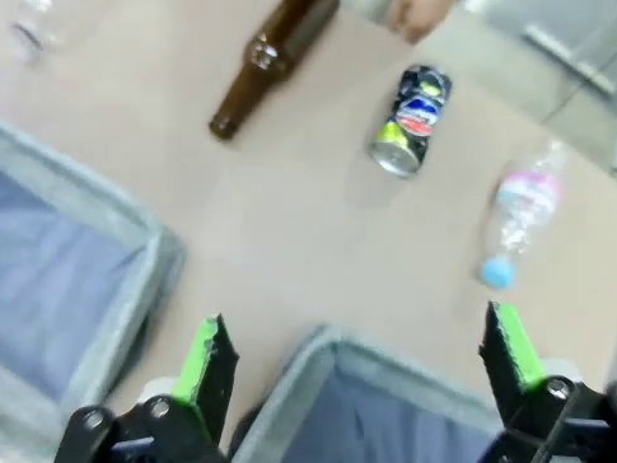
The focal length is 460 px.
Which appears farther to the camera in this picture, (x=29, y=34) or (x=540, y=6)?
(x=540, y=6)

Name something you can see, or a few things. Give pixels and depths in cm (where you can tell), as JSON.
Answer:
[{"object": "dark blue can", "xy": [410, 120], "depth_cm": 41.2}, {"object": "grey basket", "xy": [318, 346]}]

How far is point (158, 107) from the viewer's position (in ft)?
1.384

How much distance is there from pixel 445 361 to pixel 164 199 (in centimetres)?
30.1

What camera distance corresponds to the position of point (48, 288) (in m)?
0.370

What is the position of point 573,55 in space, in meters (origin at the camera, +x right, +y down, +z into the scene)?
(1.073, -0.718, 1.580)

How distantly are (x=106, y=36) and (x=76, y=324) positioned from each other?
0.291 m

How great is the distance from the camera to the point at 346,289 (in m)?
0.415

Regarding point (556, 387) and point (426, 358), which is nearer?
point (556, 387)

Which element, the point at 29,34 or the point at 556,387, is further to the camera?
the point at 29,34

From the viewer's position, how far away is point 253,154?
0.427m

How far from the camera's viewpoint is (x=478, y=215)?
44.9 centimetres

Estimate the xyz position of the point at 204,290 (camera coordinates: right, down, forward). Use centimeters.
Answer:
(-9.1, 5.2, 39.7)

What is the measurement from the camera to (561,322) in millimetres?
440

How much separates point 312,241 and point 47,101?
30.3cm

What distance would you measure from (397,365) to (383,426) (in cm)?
10.4

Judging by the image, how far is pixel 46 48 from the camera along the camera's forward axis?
417mm

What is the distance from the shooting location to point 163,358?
38.0 centimetres
